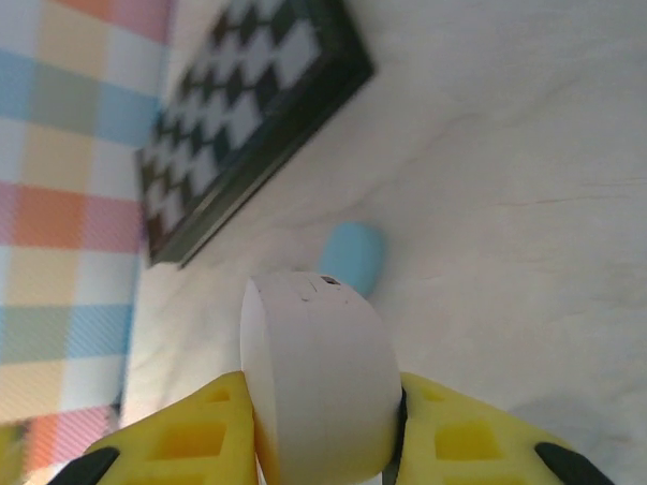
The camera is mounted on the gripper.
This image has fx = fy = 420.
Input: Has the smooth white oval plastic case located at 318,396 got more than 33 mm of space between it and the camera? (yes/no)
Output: yes
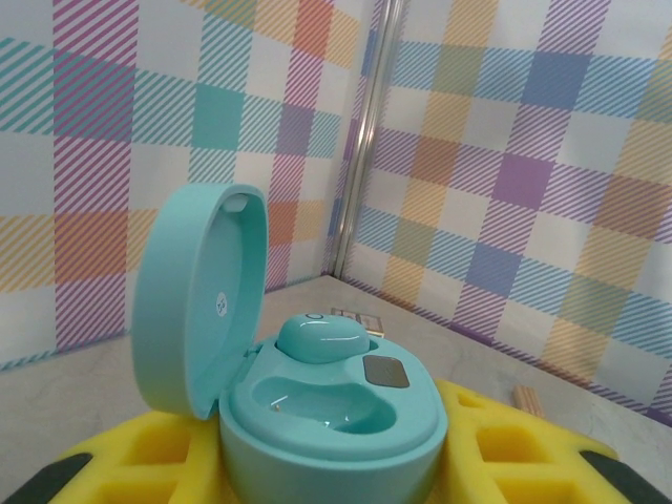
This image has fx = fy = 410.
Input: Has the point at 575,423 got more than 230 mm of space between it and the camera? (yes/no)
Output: yes
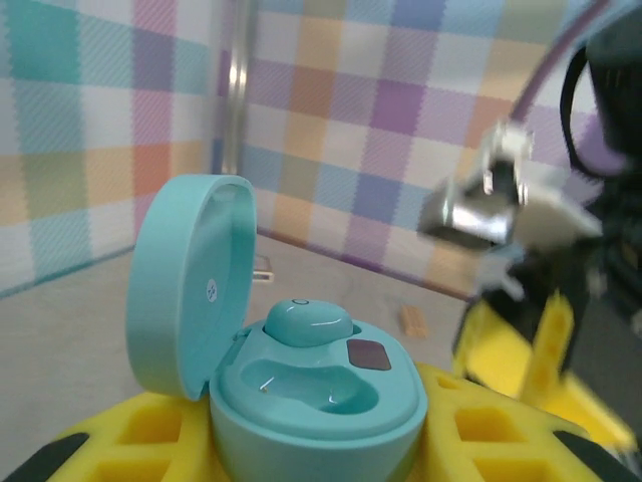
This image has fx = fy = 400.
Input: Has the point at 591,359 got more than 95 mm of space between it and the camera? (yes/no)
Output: yes
